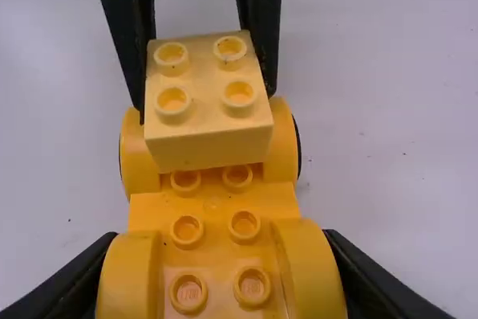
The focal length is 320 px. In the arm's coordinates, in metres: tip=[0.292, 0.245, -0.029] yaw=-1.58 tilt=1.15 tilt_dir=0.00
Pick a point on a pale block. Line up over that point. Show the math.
Pale block: pixel (206, 98)
Where the gripper would land: (224, 249)
Error right in the picture ≈ -0.004 m
Error up in the picture ≈ 0.027 m
Picture right, in the arm's axes = (cos(yaw), sin(yaw)) = (cos(-1.58), sin(-1.58)) = (-0.009, -1.000)
Picture up, in the arm's axes = (-sin(yaw), cos(yaw)) = (1.000, -0.009)
Move = error right × picture right + error up × picture up = -0.004 × (-0.009, -1.000) + 0.027 × (1.000, -0.009) = (0.027, 0.004) m
New position = tip + move = (0.292, 0.245) + (0.027, 0.004) = (0.319, 0.249) m
Length of the move = √(0.027² + 0.004²) = 0.027 m
Lined up already (within 0.02 m)? 0.027 ≥ 0.02, so no
